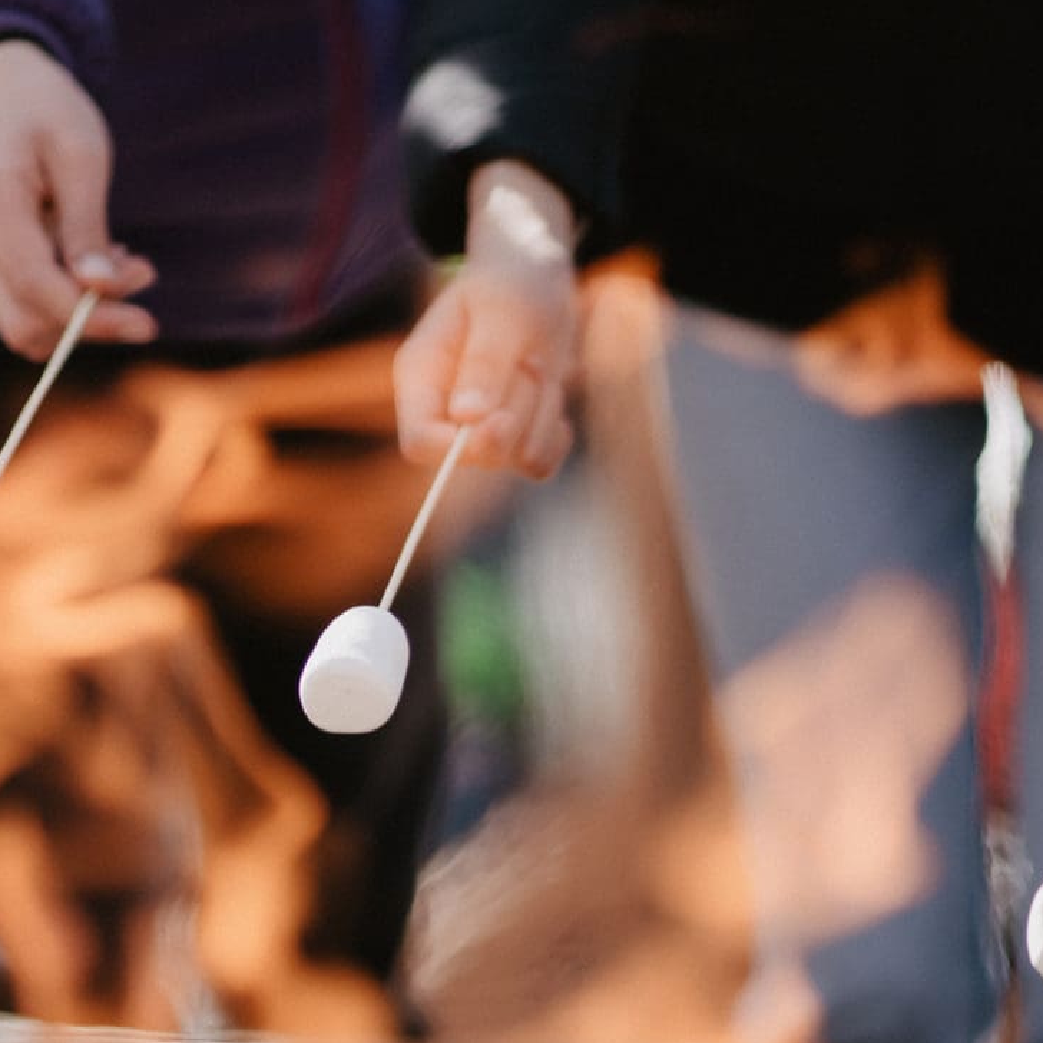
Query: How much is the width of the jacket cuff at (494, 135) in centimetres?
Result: 7.1 centimetres.
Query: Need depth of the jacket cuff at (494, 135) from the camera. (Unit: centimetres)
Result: 98.1 centimetres.
